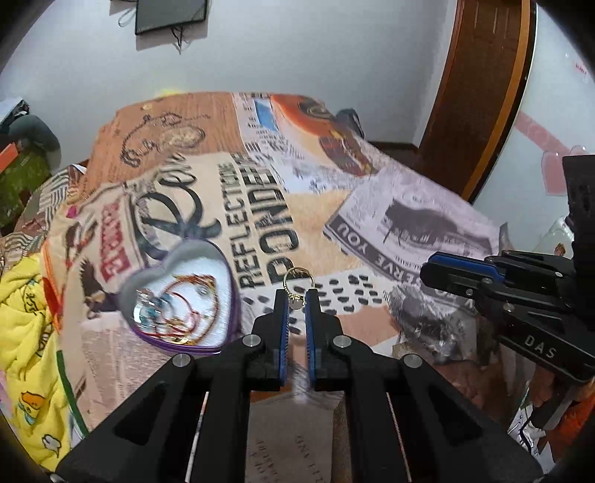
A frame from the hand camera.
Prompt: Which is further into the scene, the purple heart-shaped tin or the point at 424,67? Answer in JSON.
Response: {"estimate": "point at 424,67"}

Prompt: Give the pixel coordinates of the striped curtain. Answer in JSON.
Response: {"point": null}

